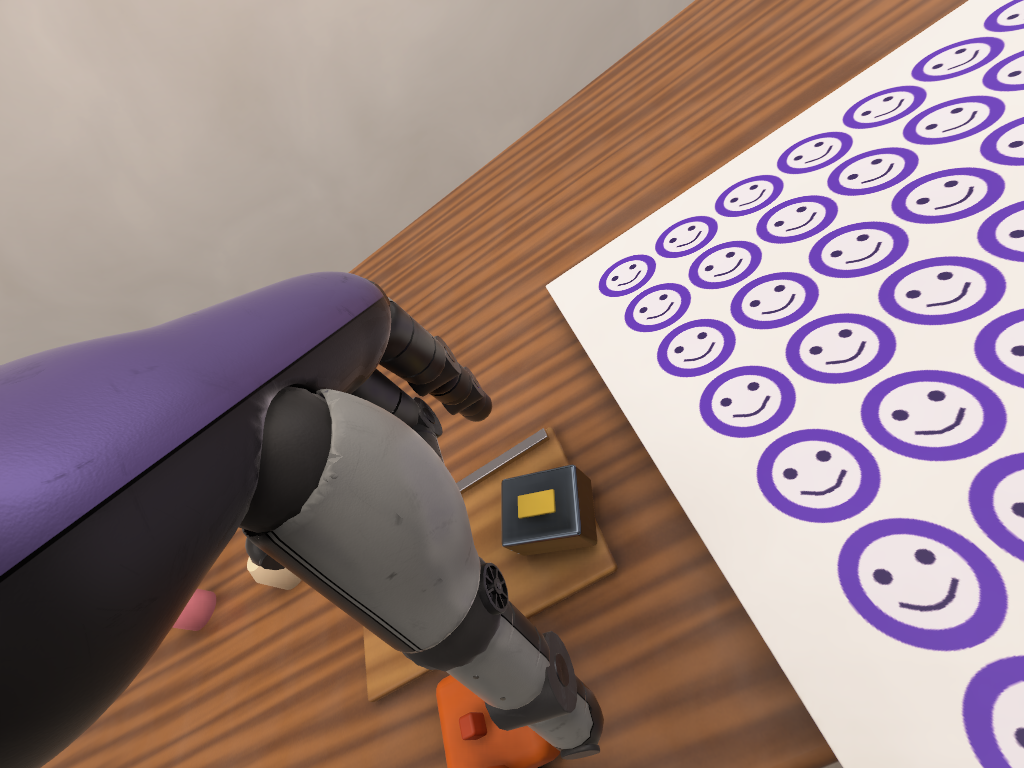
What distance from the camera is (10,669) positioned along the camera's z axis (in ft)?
0.218

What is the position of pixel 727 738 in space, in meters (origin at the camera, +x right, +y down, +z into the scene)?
(0.114, 0.187, 0.250)

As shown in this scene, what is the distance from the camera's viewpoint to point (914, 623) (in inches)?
7.42

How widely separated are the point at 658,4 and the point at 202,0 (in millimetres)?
1086

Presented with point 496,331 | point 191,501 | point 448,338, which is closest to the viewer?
point 191,501

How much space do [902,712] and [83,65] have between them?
62.21 inches

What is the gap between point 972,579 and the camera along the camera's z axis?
0.615 feet

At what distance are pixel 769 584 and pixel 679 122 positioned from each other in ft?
1.671

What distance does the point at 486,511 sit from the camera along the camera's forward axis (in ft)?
1.290

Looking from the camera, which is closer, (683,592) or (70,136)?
(683,592)

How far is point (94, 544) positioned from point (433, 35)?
4.596ft

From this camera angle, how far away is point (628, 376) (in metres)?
0.348

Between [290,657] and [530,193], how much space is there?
1.907 feet

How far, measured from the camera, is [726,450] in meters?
0.274

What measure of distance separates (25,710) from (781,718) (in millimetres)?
299

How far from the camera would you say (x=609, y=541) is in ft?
1.103

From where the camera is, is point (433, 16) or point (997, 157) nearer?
point (997, 157)

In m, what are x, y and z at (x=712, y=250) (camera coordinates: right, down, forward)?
(0.162, -0.108, 0.383)

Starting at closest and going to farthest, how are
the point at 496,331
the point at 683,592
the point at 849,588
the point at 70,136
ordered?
the point at 849,588, the point at 683,592, the point at 496,331, the point at 70,136

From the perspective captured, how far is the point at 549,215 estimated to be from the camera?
1.896ft

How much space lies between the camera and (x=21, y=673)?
6.7 centimetres

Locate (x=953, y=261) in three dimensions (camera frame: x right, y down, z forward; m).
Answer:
(0.252, -0.070, 0.271)

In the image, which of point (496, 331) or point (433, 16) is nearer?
point (496, 331)
